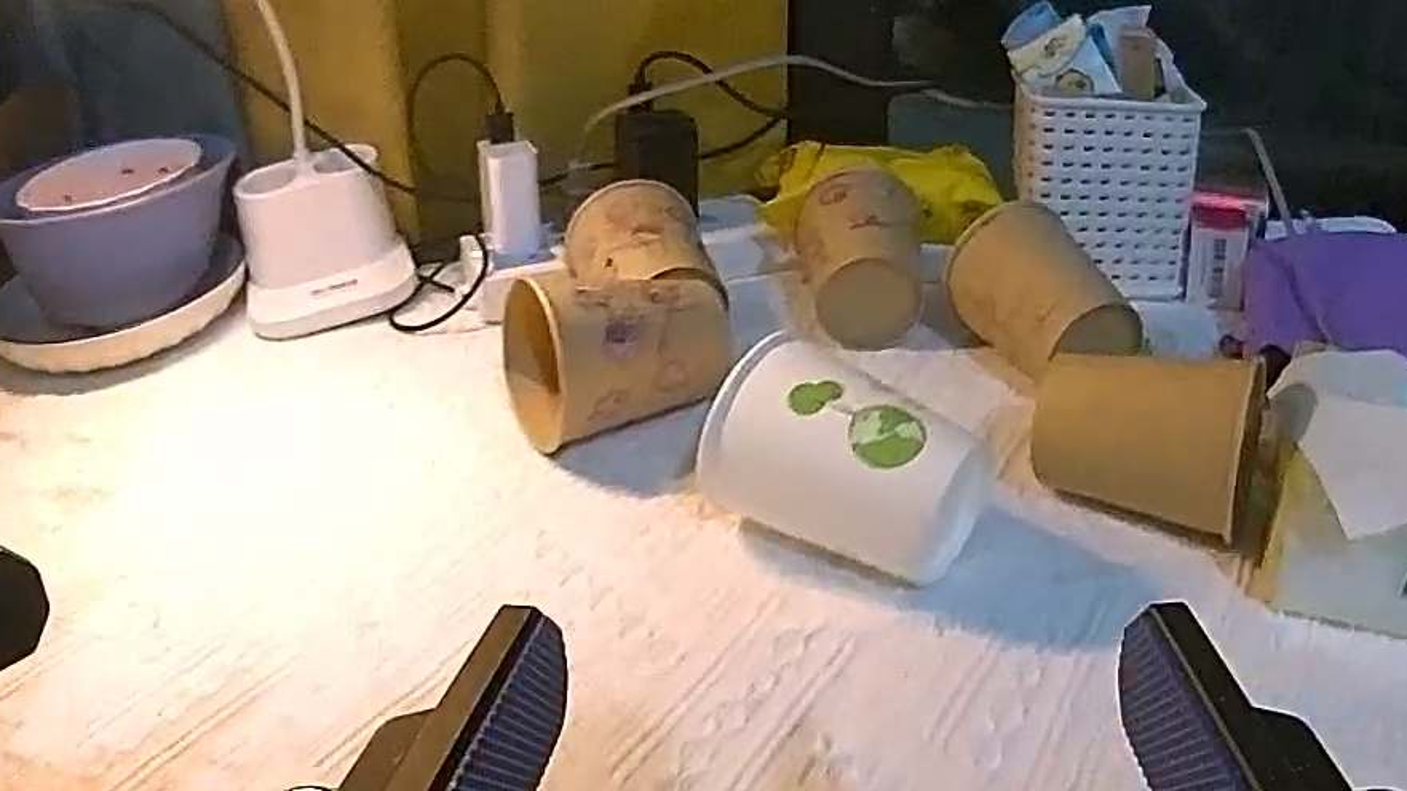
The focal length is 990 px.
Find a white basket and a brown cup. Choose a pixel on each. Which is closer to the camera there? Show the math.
White basket: at (1109, 163), depth ~ 50.9 cm
Brown cup: at (594, 358), depth ~ 37.5 cm
Comparison: 37.5 < 50.9
Closer: brown cup
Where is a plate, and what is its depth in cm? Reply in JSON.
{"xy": [26, 337], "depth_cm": 41.1}
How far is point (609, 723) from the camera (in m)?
0.271
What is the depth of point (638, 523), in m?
0.359
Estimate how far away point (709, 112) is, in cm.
57.9
